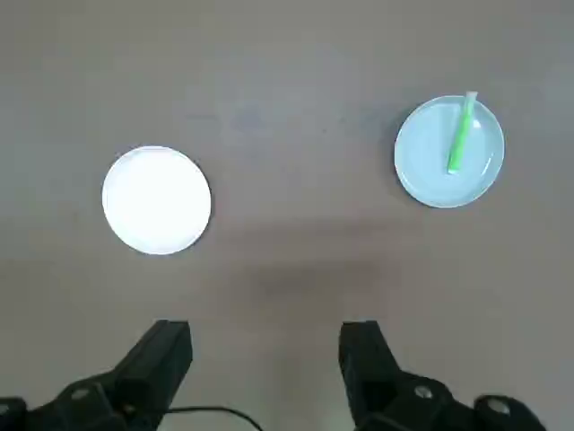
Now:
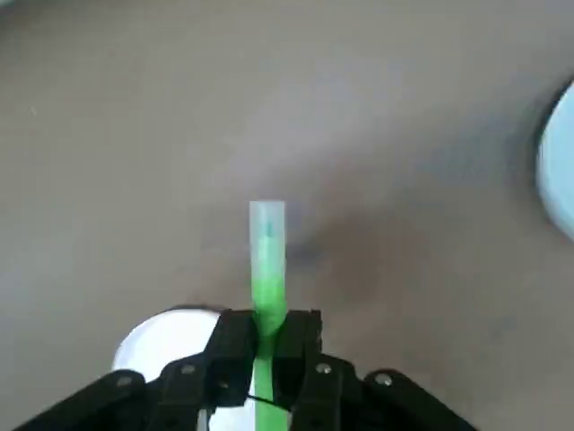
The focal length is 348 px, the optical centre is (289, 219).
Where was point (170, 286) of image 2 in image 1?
[171, 132]
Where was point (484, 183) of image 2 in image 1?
[371, 140]
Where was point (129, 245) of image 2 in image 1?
[155, 96]
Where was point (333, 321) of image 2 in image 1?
[261, 188]
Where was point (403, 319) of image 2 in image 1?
[301, 201]
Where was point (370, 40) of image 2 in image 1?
[340, 37]
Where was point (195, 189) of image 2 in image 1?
[211, 78]
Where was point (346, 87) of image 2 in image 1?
[318, 56]
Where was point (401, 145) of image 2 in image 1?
[335, 100]
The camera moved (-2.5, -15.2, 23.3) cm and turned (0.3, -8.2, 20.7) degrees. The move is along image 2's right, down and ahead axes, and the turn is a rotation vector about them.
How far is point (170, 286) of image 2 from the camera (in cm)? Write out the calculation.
Match in image 1: (171, 132)
Lens distortion: small
Without the rotation = (171, 132) rotated by (-0.3, 8.2, -20.7) degrees = (202, 174)
Disparity in y = 174 - 286 = -112 px
Pixels from centre = 174 - 219 = -45 px
Depth = (focal length · move down - pixels from centre · move ahead) / disparity = (348 · (-15.2) - (-45) · 23.3) / (-112) = (-5289.6 - (-1048.5)) / (-112) = -4241.1 / (-112) = 37.9 cm
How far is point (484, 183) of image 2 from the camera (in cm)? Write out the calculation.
Match in image 1: (371, 140)
Lens distortion: small
Without the rotation = (371, 140) rotated by (-0.3, 8.2, -20.7) degrees = (390, 105)
Disparity in x = 390 - 484 = -94 px
Pixels from centre = 390 - 289 = 101 px
Depth = (focal length · move right - pixels from centre · move ahead) / disparity = (348 · (-2.5) - 101 · 23.3) / (-94) = (-870 - 2353.3) / (-94) = -3223.3 / (-94) = 34.3 cm
